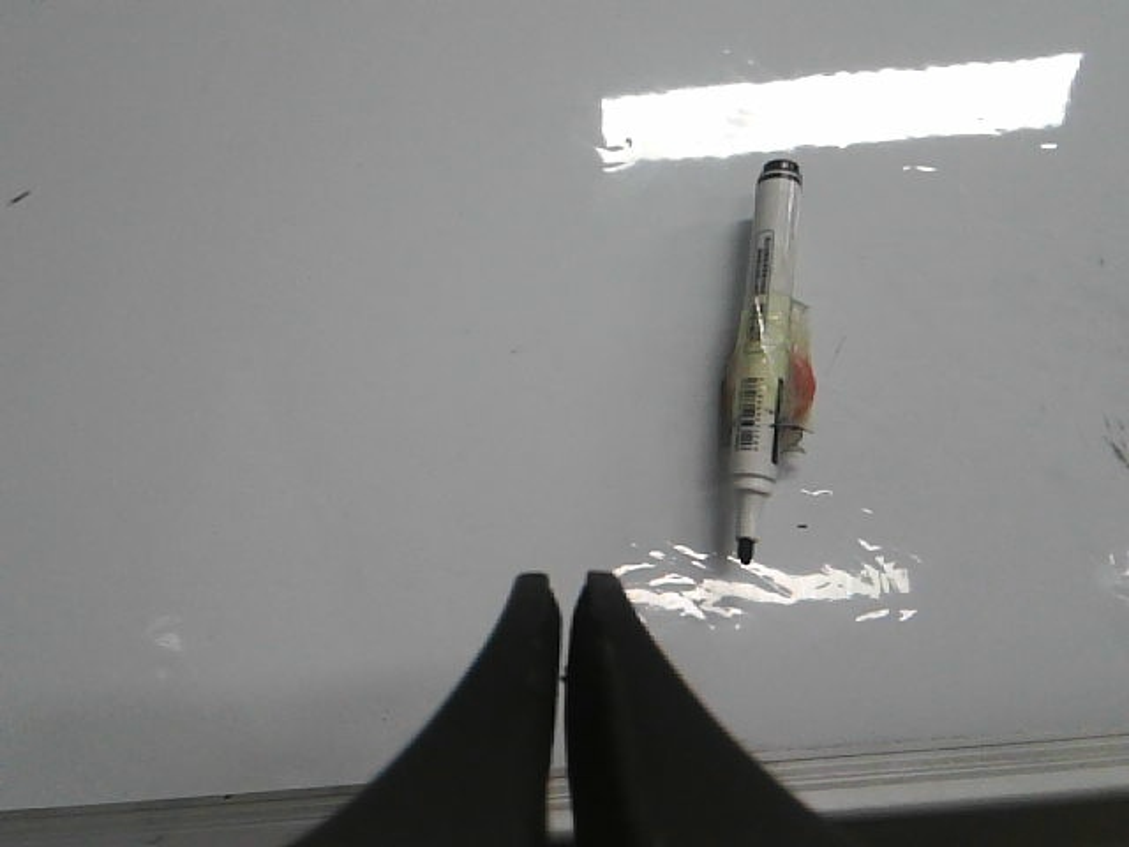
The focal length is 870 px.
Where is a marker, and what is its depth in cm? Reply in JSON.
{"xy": [759, 366], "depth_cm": 27.2}
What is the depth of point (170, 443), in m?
0.29
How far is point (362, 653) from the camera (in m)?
0.27
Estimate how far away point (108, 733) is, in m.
0.27
